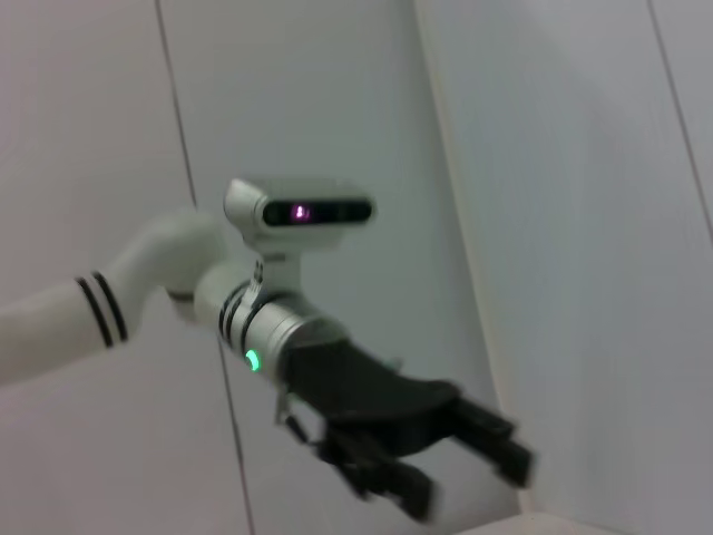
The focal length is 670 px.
Q1. Could you work out the distance between the surface at (696, 90) and the surface at (109, 215)?
A1. ~62.5 centimeters

Q2. Say which is more distant from the camera: the surface at (696, 90) or the surface at (153, 436).
A2. The surface at (153, 436), I'd say.

Q3. Is the surface at (109, 215) more distant from the camera than 40 centimeters? Write 1 for yes and 0 for no.
A3. 1

Q4. need distance the surface at (410, 222) to the surface at (676, 51)
A4. Straight line: 42.3 centimeters.

Q5. What is the Euclidean distance between the surface at (59, 223) and the surface at (582, 85)?
A5. approx 59.5 centimeters

Q6. Which of the two, the surface at (582, 85) or the surface at (410, 222), is further from the camera?
A6. The farther one is the surface at (410, 222).

Q7. the depth at the surface at (59, 223)?
A7. It's roughly 76.8 centimeters from the lens.

